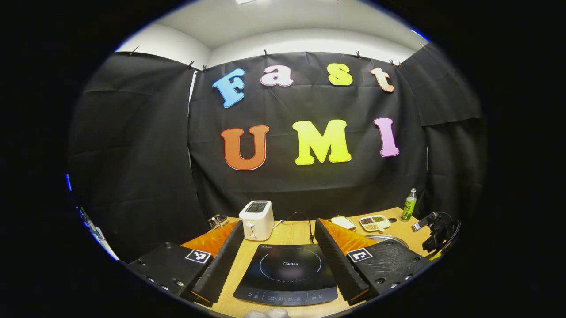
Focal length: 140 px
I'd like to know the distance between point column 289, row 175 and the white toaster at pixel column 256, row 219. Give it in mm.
Roughly 378 mm in a straight line.
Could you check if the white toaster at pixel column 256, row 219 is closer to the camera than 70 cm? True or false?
True
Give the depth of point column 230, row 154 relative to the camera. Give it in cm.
Estimated at 82.0 cm.
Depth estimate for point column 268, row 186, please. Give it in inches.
It's about 32.4 in away.
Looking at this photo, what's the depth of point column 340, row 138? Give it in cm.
About 79.1 cm.
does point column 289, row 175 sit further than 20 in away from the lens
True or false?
True
